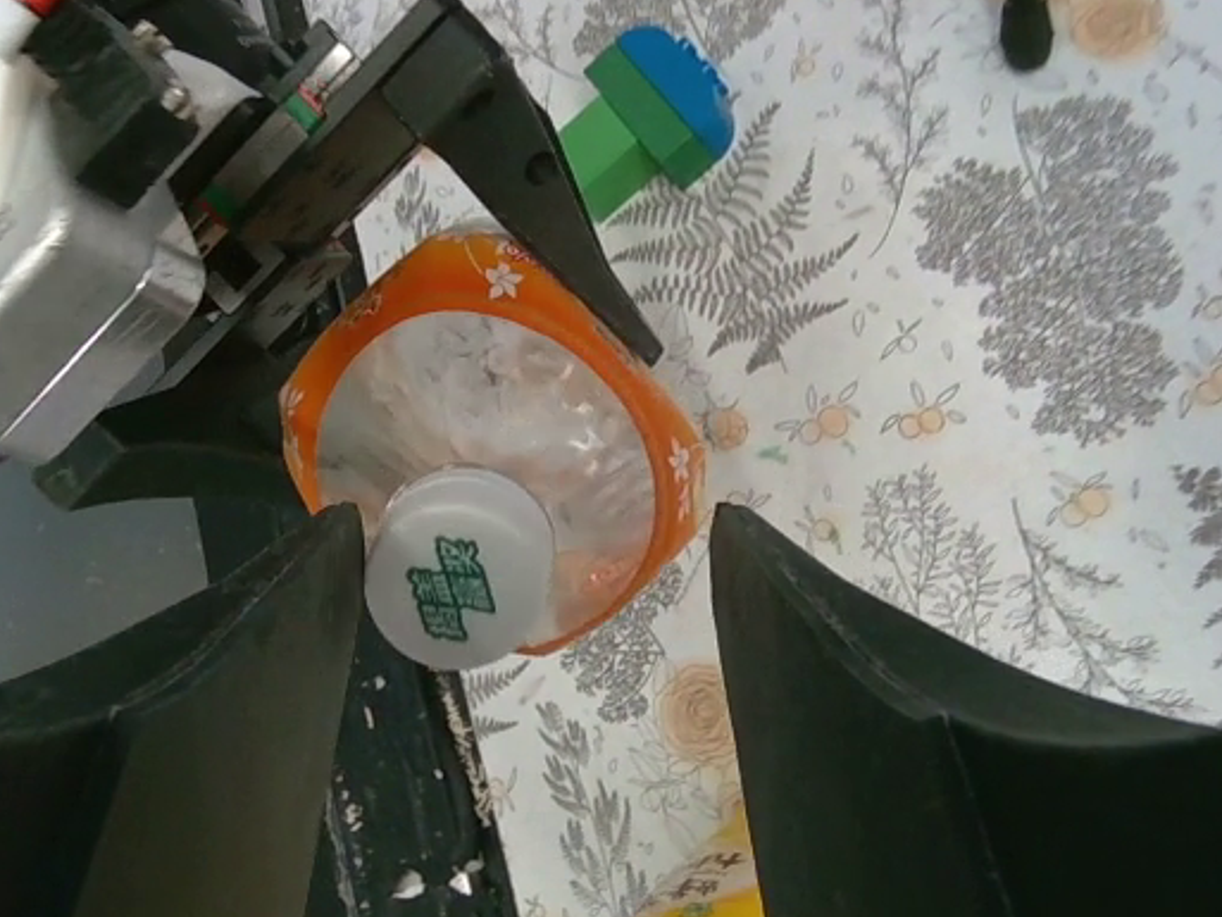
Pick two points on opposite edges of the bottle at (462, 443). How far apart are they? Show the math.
Actual size ≈ 8.7 cm
Edge pixels: (343, 312), (616, 611)
Size in pixels = √((616 − 343)² + (611 − 312)²) = 405 px
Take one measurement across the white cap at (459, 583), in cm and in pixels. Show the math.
Actual size ≈ 3.2 cm
Edge pixels: (459, 468), (459, 668)
Size in pixels = 668 − 468 = 200 px
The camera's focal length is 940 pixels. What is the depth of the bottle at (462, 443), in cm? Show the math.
Distance = focal length × actual size ÷ size in pixels = 940 × 8.7 ÷ 405 = 20.2 cm
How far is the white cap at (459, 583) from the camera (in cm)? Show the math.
Distance = focal length × actual size ÷ size in pixels = 940 × 3.2 ÷ 200 = 15.0 cm
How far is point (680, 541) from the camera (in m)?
0.208
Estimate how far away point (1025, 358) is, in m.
0.345
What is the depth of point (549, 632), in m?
0.203
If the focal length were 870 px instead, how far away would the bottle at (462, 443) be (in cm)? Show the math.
Distance = focal length × actual size ÷ size in pixels = 870 × 8.7 ÷ 405 = 18.7 cm
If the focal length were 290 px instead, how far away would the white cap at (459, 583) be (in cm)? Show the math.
Distance = focal length × actual size ÷ size in pixels = 290 × 3.2 ÷ 200 = 4.6 cm
